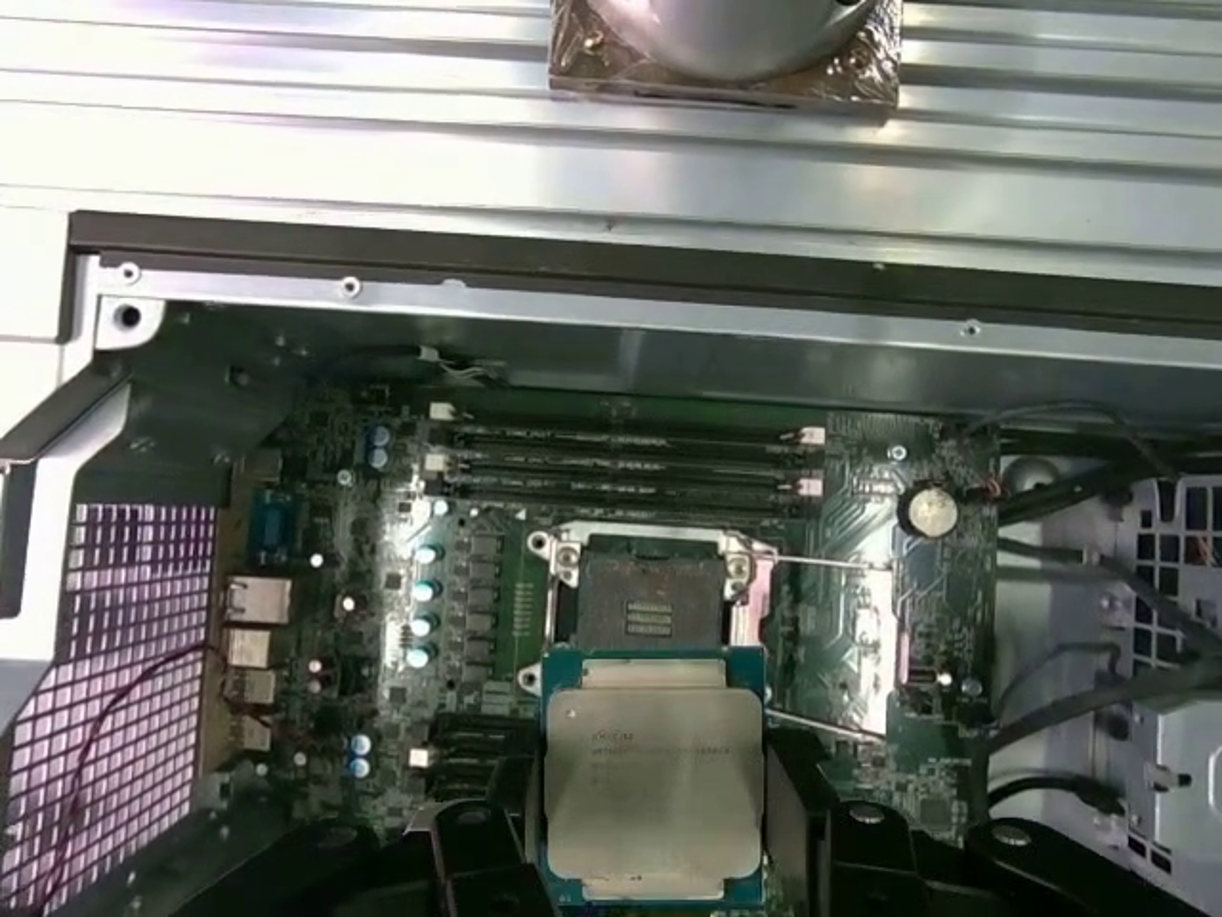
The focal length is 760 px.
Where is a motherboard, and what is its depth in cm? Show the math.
Location: (451, 533)
Endpoints: (226, 603), (991, 614)
Size in pixels = sqrt((991 - 226)**2 + (614 - 603)**2) = 765 px
True size ~ 30.5 cm
Depth = focal length * true size / size in pixels = 760 * 30.5 / 765 = 30.3 cm
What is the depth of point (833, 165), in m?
0.348
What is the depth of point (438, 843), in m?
0.102
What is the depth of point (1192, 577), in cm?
28.8
